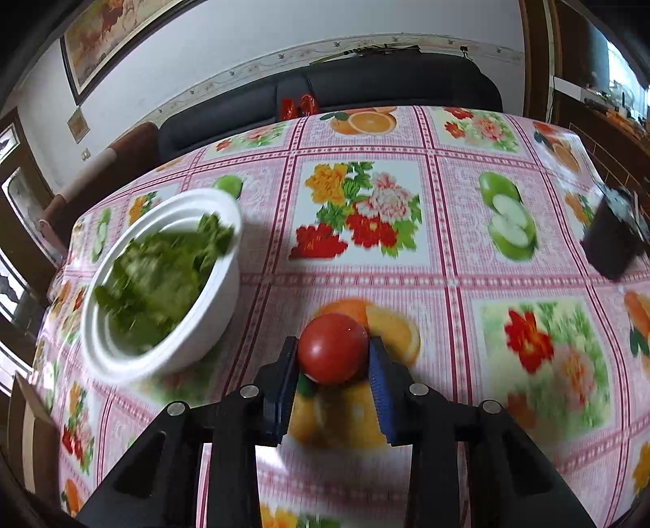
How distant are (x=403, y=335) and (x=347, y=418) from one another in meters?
0.053

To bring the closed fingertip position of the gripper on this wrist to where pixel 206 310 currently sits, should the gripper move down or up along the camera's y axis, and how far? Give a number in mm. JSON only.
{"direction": "up", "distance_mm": 23}

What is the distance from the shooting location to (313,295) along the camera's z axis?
15.7 cm

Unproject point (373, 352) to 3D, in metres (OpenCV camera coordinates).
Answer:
(0.018, 0.032, 0.106)

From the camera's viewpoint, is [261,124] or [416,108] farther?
[261,124]

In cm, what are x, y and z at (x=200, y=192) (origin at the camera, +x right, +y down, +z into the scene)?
(-9.7, -6.4, 15.9)

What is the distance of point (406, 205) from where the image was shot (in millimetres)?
176

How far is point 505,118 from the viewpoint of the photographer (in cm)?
19.4

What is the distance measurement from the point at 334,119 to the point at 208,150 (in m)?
0.149

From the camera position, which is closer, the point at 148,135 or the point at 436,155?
the point at 436,155

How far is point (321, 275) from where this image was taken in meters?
0.164

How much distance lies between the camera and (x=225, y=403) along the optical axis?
0.066m

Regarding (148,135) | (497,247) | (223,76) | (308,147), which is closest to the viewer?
(497,247)

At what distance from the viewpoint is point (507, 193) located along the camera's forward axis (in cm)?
16.4

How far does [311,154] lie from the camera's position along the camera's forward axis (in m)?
0.205

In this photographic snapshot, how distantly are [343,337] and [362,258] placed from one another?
7.4 cm

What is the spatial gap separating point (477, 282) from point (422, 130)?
15.4cm

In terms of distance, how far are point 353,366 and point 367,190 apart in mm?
136

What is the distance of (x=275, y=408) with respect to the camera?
6.8cm

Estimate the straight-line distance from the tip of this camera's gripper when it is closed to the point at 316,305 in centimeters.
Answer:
3.2

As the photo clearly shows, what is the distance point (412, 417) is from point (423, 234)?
130mm

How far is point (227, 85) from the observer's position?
1024 millimetres

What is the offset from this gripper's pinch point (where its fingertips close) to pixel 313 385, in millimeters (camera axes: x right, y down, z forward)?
(-10, 18, -8)

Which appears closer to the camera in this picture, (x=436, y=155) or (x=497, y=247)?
(x=497, y=247)

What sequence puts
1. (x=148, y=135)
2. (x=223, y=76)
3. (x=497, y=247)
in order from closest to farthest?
(x=497, y=247)
(x=223, y=76)
(x=148, y=135)

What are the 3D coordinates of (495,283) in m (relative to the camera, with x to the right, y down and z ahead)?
(0.106, 0.002, 0.136)

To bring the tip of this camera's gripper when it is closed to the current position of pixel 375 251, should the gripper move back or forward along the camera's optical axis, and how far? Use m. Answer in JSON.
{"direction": "forward", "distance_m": 0.037}
